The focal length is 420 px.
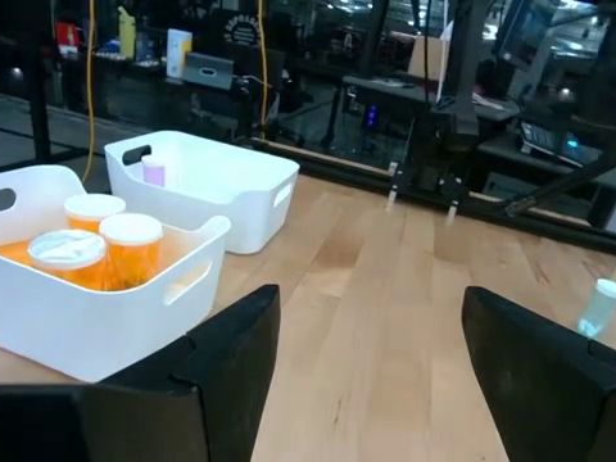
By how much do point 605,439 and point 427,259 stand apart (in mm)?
497

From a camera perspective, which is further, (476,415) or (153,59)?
(153,59)

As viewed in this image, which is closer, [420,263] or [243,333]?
[243,333]

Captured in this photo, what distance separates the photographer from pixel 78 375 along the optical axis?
11.25 inches

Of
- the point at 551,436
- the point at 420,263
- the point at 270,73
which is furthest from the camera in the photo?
the point at 270,73

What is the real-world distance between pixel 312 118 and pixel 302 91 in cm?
17.8

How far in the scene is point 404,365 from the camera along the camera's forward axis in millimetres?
349

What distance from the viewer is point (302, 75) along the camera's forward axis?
2.628 meters

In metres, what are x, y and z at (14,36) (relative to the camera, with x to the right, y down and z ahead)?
(-1.902, -1.265, 2.822)

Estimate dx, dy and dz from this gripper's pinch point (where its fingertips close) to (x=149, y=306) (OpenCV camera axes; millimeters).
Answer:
(-118, 28, 164)

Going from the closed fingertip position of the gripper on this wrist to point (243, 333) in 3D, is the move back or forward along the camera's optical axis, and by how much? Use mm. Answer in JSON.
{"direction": "back", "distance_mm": 29}

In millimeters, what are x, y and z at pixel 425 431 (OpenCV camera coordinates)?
(83, 143, 287)

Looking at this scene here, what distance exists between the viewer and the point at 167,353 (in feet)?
0.231

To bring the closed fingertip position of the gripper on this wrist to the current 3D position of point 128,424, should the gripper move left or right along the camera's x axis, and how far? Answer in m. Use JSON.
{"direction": "left", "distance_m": 0.037}

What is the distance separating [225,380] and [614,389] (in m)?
0.059

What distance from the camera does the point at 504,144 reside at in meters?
1.058

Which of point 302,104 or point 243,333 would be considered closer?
point 243,333

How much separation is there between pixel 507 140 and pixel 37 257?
3.650 feet

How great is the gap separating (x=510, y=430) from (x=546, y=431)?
0.013 m

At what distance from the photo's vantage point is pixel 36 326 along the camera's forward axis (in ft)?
0.901

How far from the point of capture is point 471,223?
26.91 inches

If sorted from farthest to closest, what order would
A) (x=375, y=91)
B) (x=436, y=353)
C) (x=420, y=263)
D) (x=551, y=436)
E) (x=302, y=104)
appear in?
(x=302, y=104)
(x=375, y=91)
(x=420, y=263)
(x=436, y=353)
(x=551, y=436)

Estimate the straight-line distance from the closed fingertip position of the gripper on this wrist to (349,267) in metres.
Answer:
0.379

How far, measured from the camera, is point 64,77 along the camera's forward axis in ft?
11.205

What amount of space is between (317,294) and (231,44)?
6.711 ft

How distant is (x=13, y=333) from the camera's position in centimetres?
28.5

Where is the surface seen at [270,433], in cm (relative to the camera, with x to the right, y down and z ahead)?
(-2.4, 13.1, 27.0)
